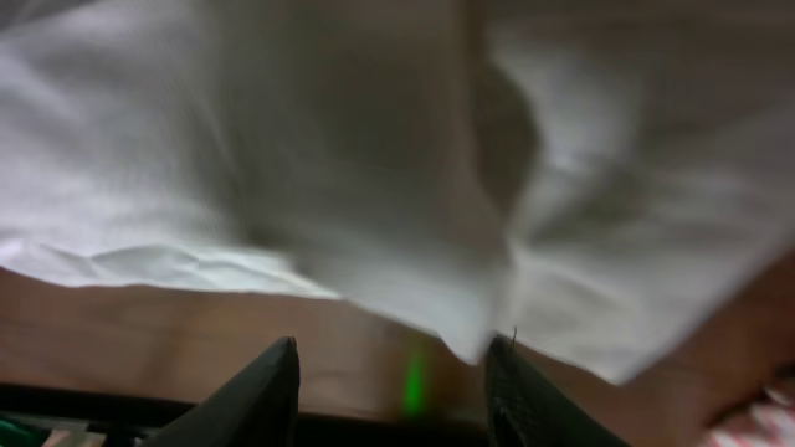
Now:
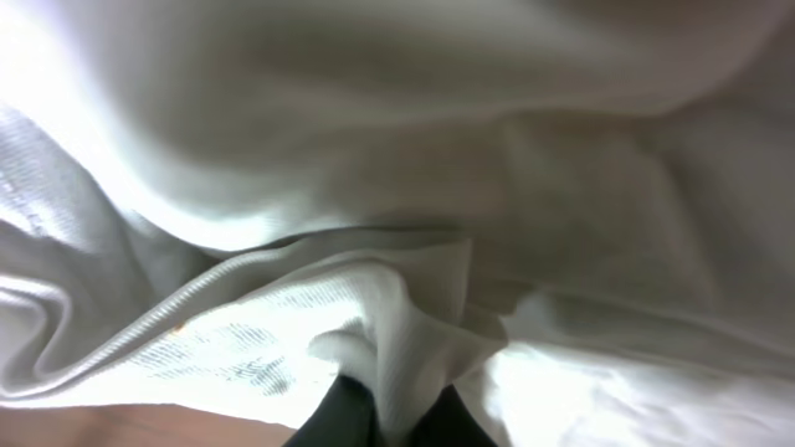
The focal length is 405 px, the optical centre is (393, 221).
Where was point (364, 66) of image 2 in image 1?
out of view
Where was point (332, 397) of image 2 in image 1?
on the gripper
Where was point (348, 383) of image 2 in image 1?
on the gripper
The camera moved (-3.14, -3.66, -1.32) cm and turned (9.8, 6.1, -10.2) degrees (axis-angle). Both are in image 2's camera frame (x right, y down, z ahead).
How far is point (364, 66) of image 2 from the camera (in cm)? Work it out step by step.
Match in image 1: out of view, so can't triangulate
Depth by eye ≈ 7.8 cm
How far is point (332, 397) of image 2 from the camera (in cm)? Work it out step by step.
Match in image 1: it moves with the camera, so can't triangulate
Depth by eye ≈ 6.5 cm
